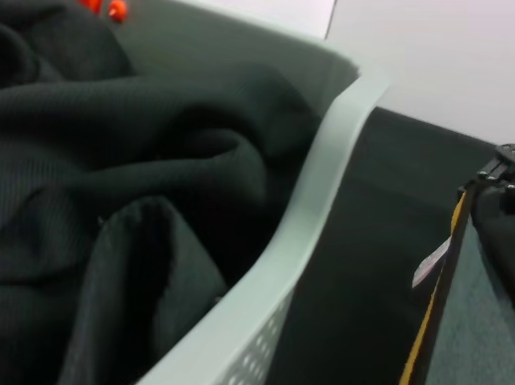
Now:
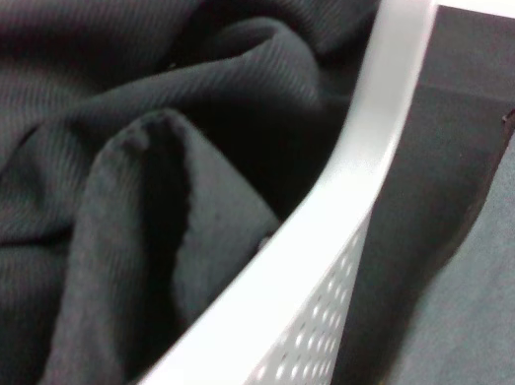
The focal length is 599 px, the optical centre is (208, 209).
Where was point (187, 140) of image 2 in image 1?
[173, 221]
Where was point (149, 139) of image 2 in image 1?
[142, 216]
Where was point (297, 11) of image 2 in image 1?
[254, 125]
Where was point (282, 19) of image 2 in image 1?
[244, 133]
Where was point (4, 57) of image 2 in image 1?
[21, 132]
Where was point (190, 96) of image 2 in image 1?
[171, 184]
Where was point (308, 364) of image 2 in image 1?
out of view
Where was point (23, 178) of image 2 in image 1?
[24, 230]
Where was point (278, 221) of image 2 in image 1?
[227, 286]
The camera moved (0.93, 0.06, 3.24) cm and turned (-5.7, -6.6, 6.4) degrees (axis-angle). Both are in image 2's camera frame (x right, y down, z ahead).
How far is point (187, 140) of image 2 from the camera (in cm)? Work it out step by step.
In image 1: (173, 221)
Lens distortion: small
Corrected for the turn = (173, 221) rotated by (5.7, 6.6, -6.4) degrees = (240, 161)
Parallax in x = 240 - 187 = 53 px
Pixels from centre = 240 - 208 = 32 px
Depth = (focal length * move right - pixels from centre * move ahead) / parallax = (599 * 0.93 - 32 * 3.24) / 53 = (557.07 - 103.68) / 53 = 453.39 / 53 = 8.6 cm
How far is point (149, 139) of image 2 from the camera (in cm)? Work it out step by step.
In image 1: (142, 216)
Lens distortion: small
Corrected for the turn = (142, 216) rotated by (5.7, 6.6, -6.4) degrees = (209, 160)
Parallax in x = 209 - 149 = 60 px
Pixels from centre = 209 - 208 = 1 px
Depth = (focal length * move right - pixels from centre * move ahead) / parallax = (599 * 0.93 - 1 * 3.24) / 60 = (557.07 - 3.24) / 60 = 553.83 / 60 = 9.2 cm
